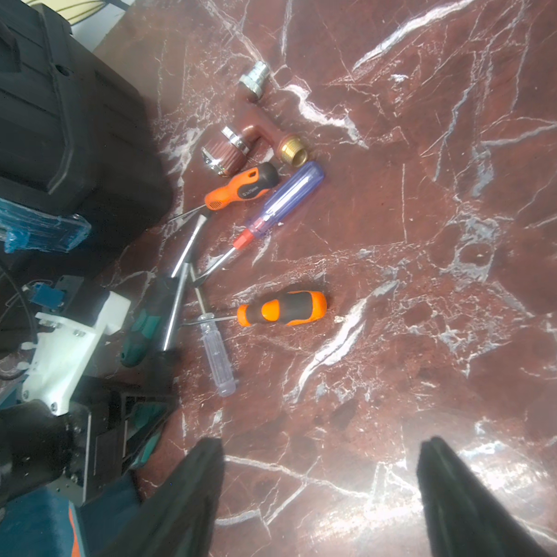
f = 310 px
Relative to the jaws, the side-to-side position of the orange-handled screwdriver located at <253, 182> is 6.2 cm left.
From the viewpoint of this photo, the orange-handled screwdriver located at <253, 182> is 28.4 cm away.
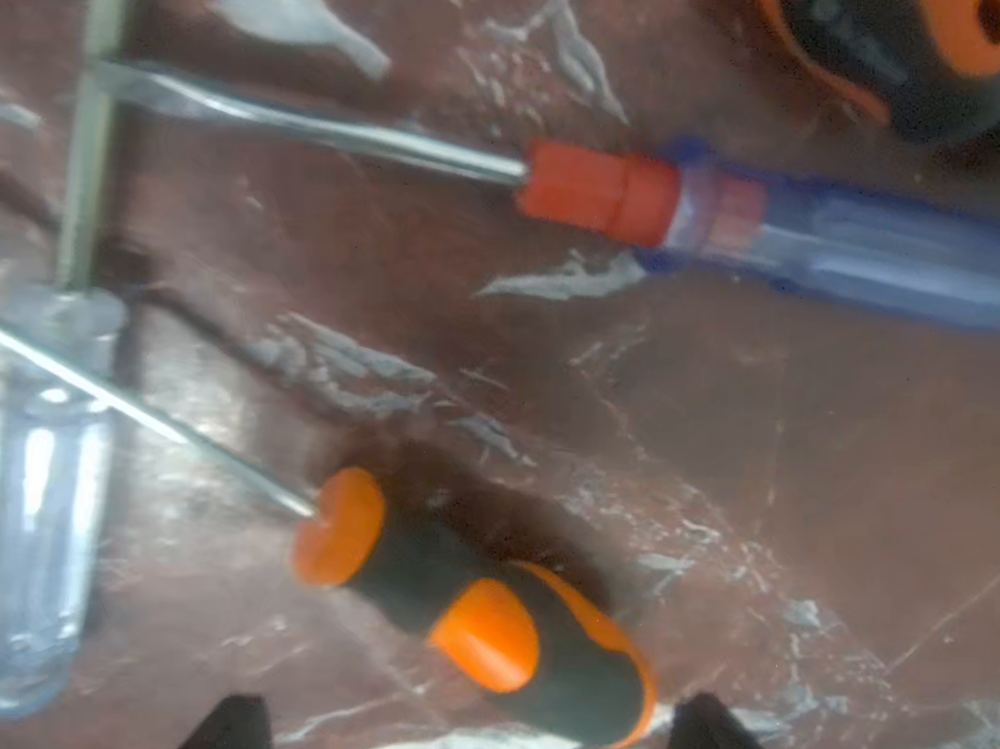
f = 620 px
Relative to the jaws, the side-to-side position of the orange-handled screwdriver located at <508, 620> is 0.7 cm right.
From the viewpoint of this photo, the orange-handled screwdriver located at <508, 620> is 11.2 cm away.
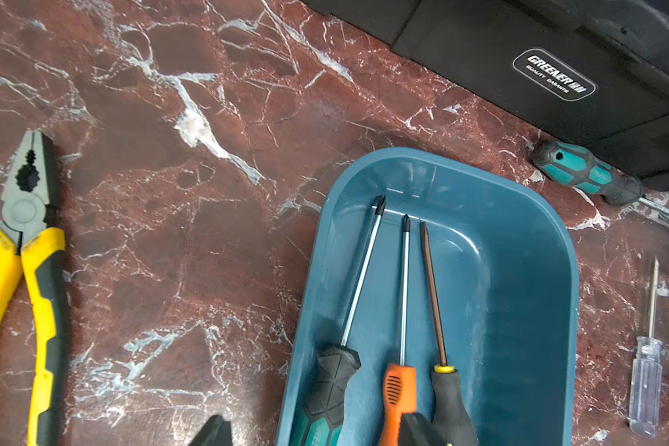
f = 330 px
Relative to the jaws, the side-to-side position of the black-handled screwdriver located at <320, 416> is 0.4 cm right.
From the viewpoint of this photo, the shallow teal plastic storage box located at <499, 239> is 23.8 cm away.
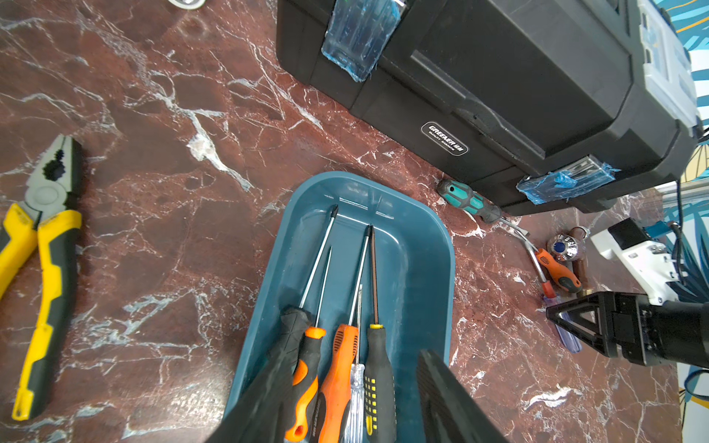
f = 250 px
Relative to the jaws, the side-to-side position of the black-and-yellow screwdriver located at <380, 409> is 2.4 cm right.
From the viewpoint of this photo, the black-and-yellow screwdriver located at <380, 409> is 22.1 cm away.
